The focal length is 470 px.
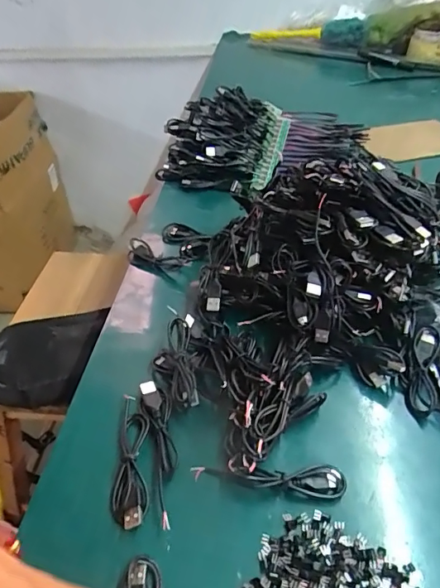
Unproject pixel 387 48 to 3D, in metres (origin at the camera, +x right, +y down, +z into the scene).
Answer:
(0.362, -0.530, 1.012)

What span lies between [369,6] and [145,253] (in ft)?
2.79

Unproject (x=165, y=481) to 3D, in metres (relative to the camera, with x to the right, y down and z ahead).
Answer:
(-0.041, 0.141, 0.352)

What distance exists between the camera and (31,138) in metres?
1.40

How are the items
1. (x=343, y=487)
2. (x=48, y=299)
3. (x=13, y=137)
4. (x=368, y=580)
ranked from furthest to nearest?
1. (x=13, y=137)
2. (x=48, y=299)
3. (x=343, y=487)
4. (x=368, y=580)

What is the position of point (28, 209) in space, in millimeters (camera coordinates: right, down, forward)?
(-580, -257, 1418)

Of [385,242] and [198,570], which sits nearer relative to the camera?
[198,570]

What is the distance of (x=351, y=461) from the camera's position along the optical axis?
36.2 centimetres

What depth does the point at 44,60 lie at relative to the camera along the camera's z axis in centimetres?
137.9

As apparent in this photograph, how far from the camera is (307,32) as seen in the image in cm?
110.0

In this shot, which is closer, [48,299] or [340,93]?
[48,299]

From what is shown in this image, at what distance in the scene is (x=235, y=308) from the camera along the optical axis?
1.529ft

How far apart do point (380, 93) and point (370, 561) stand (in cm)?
100.2

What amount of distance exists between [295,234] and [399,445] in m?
0.20

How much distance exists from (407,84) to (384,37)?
0.11 metres

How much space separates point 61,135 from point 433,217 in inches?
54.80

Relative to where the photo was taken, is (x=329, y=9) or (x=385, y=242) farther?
(x=329, y=9)

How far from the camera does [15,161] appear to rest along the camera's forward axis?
1.32m

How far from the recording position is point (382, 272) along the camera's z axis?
0.43 m

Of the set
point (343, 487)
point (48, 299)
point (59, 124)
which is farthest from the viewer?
point (59, 124)

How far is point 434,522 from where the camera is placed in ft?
1.09

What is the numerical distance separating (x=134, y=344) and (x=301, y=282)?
181mm

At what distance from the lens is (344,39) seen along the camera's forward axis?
104.8 cm
